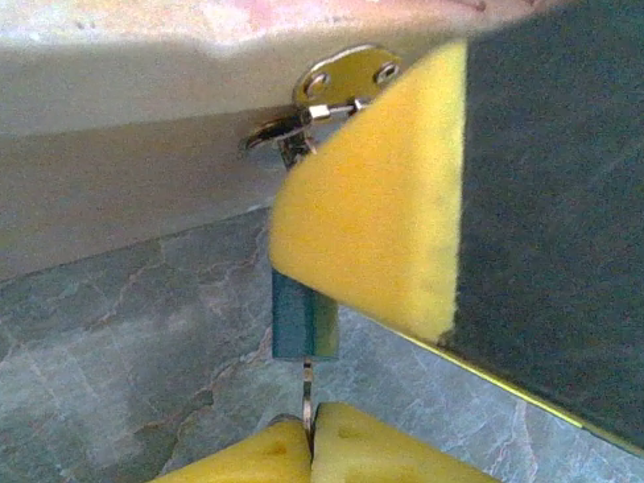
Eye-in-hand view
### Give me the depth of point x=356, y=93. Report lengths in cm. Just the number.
9.6

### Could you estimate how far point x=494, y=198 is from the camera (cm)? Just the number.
5.1

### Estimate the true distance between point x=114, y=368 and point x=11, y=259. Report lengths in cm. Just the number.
3.6

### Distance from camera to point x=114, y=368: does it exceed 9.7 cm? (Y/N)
Y

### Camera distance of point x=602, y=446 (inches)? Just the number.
7.6

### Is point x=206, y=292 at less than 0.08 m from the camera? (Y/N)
N

